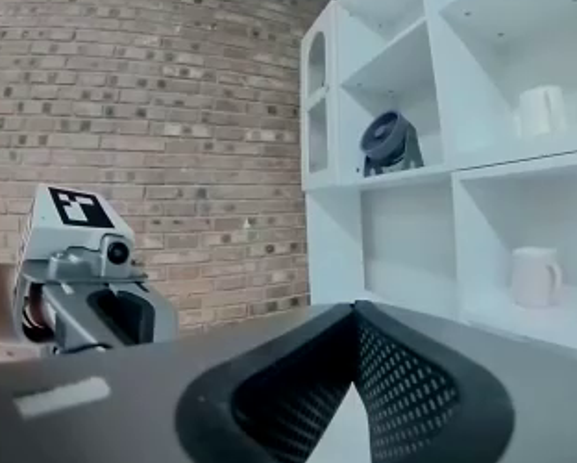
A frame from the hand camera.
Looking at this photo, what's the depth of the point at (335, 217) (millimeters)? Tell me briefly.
It's roughly 1136 millimeters from the lens.
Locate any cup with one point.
(533, 275)
